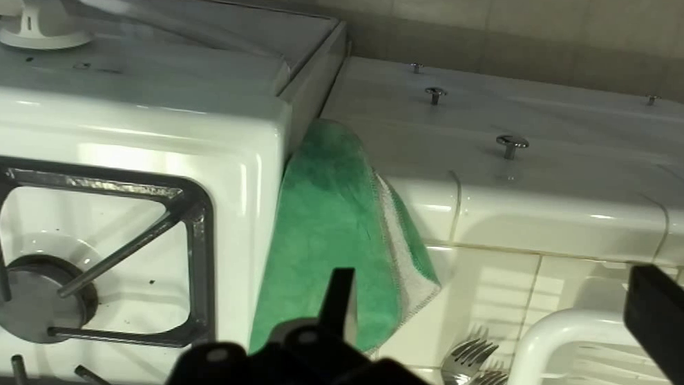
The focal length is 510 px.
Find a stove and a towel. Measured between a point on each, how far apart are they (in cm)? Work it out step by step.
Stove: at (124, 132), depth ≈ 32.6 cm
Towel: at (343, 225), depth ≈ 34.3 cm
Gap across the image ≈ 15.1 cm
Depth gap = 34.3 − 32.6 = 1.7 cm
Total distance = √(gap across the image² + depth gap²) = √(15.1² + 1.7²) = 15.2 cm
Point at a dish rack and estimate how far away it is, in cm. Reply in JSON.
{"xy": [573, 346], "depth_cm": 28.0}
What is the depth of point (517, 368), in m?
0.277
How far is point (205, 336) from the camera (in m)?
0.390
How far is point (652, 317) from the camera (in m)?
0.145
